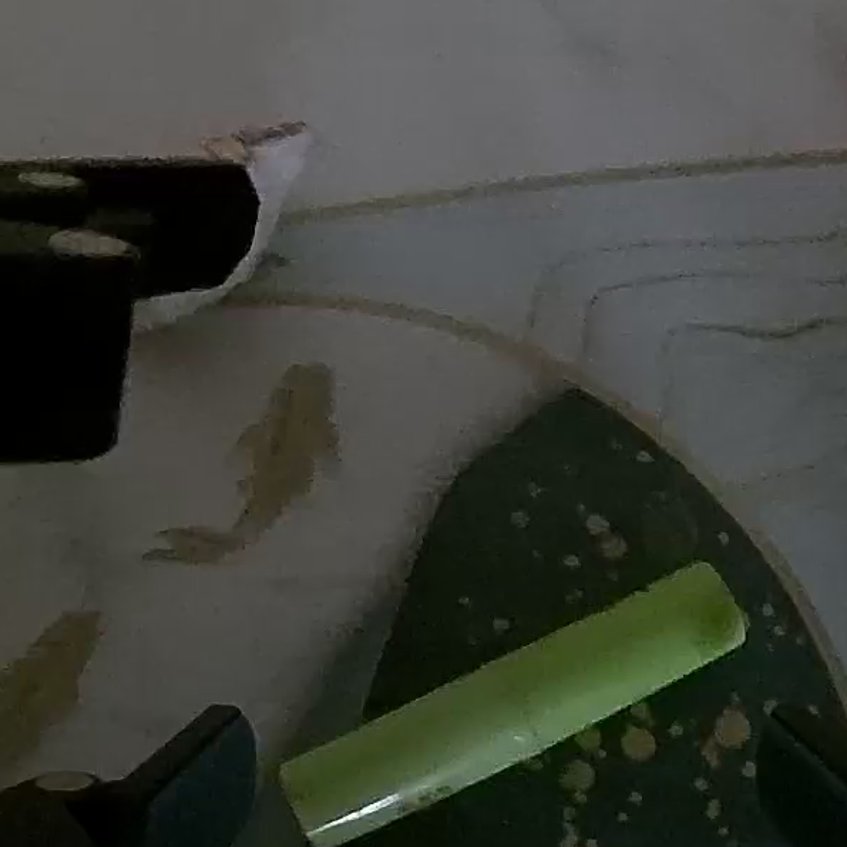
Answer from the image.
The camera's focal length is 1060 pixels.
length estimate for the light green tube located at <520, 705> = 83 mm.
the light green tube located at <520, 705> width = 18 mm.
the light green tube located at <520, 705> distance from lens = 172 mm.
